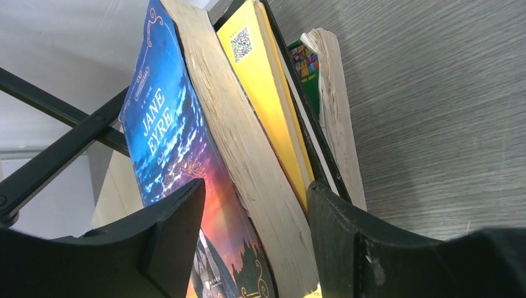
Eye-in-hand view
Query: my fingertips and the cover at x=174, y=154: how far apart (millimeters)? No need to be exact. Spell it out.
Result: sixty-seven millimetres
Query: Estimate the straight-line distance from the gripper tips to the yellow book at x=245, y=34. I need it in millimeters. No need to be exact. Spell it out.
Result: ninety-nine millimetres
